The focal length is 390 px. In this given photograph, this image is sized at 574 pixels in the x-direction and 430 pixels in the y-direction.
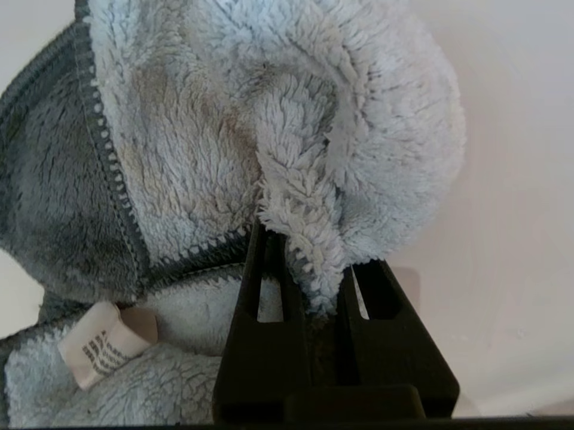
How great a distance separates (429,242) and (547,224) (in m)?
0.036

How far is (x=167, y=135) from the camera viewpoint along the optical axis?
11.4 cm

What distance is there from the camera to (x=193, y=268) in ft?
0.406

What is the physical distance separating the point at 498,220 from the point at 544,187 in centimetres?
1.6

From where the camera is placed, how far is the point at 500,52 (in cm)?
10.9

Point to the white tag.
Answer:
[101, 346]

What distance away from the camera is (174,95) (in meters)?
0.111

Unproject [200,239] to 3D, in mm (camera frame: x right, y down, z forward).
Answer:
(-28, 8, 121)

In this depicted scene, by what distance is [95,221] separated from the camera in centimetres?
12.3

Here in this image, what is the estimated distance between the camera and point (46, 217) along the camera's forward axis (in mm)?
124

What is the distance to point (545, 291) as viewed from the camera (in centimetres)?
12.9

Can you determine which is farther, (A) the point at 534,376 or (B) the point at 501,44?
(A) the point at 534,376

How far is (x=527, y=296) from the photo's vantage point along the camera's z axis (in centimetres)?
13.1

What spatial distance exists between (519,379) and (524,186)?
0.239ft

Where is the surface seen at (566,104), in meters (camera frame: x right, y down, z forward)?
(0.080, -0.032, 0.112)

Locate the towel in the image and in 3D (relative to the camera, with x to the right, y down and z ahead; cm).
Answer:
(204, 149), at (-2.5, -2.0, 11.4)

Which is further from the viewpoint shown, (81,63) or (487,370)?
(487,370)

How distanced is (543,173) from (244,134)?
9.1cm
